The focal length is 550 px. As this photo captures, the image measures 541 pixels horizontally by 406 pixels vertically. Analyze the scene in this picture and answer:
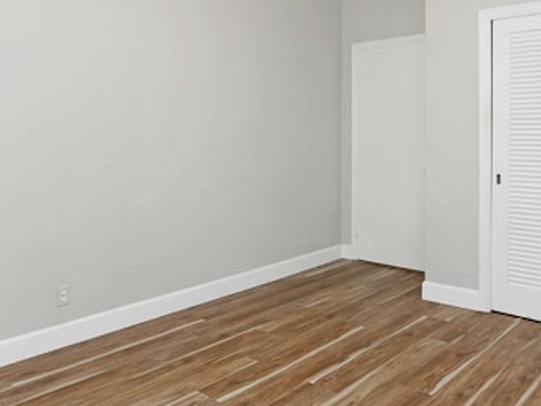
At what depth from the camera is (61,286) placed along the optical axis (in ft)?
11.2

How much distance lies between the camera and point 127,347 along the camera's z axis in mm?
3396

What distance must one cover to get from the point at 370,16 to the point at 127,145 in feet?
9.12

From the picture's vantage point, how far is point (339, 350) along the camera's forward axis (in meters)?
3.27

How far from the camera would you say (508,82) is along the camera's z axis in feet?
12.3

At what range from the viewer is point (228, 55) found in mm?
4378

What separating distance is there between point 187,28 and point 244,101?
764mm

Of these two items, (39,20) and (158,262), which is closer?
(39,20)

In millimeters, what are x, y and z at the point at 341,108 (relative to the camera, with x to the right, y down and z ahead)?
(703, -938, 5501)

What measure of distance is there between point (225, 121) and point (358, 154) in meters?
1.64

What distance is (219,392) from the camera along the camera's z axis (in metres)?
2.77

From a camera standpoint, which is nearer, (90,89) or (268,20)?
(90,89)

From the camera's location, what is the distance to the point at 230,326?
3.73 m

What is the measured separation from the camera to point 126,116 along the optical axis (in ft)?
12.2

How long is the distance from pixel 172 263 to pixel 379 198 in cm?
226

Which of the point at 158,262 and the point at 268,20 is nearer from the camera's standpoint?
the point at 158,262

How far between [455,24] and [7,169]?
3.11 m

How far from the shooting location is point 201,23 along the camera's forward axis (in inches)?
164

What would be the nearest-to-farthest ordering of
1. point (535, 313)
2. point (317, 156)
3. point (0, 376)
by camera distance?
point (0, 376) < point (535, 313) < point (317, 156)

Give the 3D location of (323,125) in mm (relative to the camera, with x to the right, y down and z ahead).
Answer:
(510, -737, 5311)

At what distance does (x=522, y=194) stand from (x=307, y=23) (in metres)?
2.49

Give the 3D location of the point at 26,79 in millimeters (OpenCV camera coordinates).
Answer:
(-1396, -705, 3215)

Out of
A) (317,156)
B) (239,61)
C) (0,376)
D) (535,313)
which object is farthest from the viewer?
(317,156)
